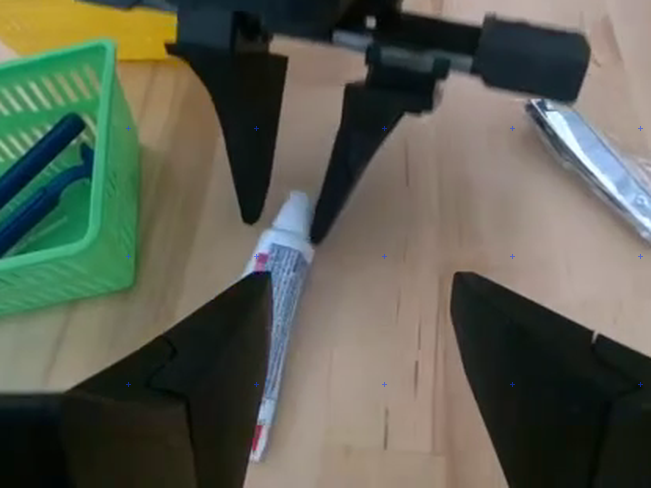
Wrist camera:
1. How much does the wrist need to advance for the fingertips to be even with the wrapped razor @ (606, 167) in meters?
0.109
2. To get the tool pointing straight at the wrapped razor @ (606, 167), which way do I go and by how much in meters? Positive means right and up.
[0.110, 0.000]
